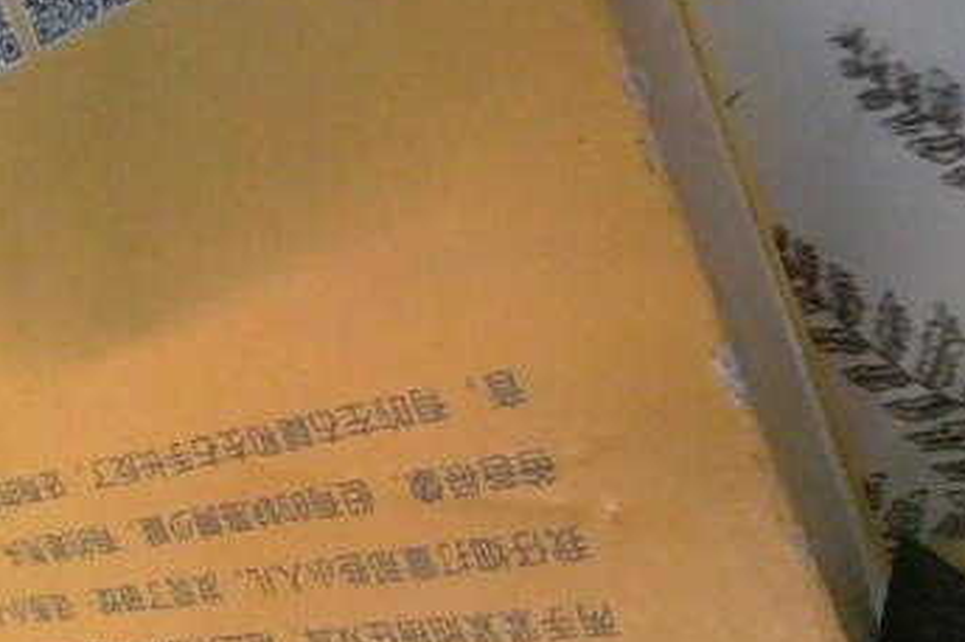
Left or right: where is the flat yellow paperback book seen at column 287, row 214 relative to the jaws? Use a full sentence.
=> Relative to the gripper, the flat yellow paperback book seen at column 287, row 214 is on the left.
